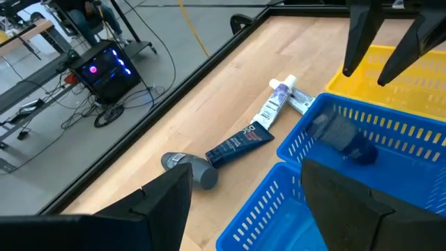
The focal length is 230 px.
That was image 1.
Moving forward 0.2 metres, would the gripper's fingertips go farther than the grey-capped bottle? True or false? true
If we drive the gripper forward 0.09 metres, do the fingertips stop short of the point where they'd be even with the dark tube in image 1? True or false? true
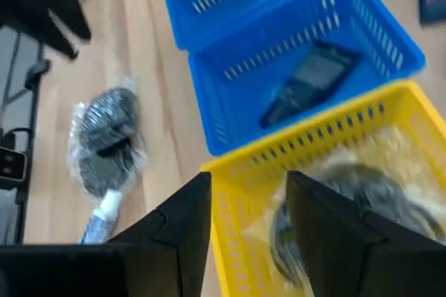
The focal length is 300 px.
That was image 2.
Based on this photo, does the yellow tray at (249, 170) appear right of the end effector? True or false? true
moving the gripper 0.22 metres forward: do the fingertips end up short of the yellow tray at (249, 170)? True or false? false
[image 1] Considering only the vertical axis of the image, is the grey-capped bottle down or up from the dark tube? down
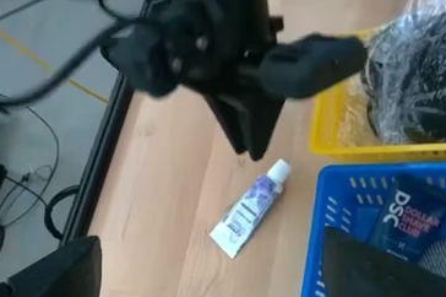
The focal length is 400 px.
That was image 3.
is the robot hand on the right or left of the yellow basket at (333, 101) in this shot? left
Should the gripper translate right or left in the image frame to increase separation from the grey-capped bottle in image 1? right
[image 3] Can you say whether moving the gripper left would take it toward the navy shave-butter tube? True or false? false
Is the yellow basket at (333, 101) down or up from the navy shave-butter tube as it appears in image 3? up
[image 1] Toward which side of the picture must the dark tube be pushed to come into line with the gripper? left
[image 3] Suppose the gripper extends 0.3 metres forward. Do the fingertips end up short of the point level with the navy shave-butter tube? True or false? false
